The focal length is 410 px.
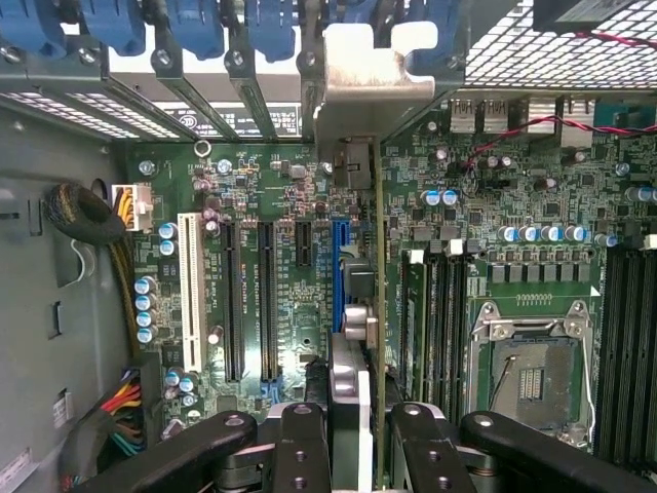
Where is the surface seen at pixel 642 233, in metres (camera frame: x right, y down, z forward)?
(0.188, -0.010, 0.239)

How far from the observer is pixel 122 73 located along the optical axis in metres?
0.115

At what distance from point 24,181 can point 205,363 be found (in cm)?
12.8

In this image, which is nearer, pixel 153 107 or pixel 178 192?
pixel 153 107

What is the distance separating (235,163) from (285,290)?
0.247 feet

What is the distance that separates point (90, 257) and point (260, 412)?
0.412 ft

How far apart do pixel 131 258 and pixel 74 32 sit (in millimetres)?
134

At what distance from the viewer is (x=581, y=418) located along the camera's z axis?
0.809 ft

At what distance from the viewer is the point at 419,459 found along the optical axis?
8.1 centimetres

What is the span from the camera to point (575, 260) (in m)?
0.237

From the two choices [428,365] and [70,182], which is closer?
[70,182]

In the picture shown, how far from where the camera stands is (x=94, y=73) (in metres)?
0.111

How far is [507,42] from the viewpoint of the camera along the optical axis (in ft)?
0.450

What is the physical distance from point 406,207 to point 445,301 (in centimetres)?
5.8

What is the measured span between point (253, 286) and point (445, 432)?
0.484 ft

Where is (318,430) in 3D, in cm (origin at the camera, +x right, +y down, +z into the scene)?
(-0.2, 4.2, 9.5)

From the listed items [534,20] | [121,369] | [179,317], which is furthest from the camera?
[179,317]

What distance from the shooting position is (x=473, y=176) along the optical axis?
0.746 ft

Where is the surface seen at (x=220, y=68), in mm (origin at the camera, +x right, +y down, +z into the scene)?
(-30, -52, 114)

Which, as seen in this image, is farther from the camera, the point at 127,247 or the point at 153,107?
the point at 127,247

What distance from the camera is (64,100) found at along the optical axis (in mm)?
129

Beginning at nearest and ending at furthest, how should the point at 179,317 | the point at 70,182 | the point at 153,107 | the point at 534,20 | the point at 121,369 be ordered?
1. the point at 534,20
2. the point at 153,107
3. the point at 70,182
4. the point at 121,369
5. the point at 179,317

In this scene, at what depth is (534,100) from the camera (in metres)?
0.198
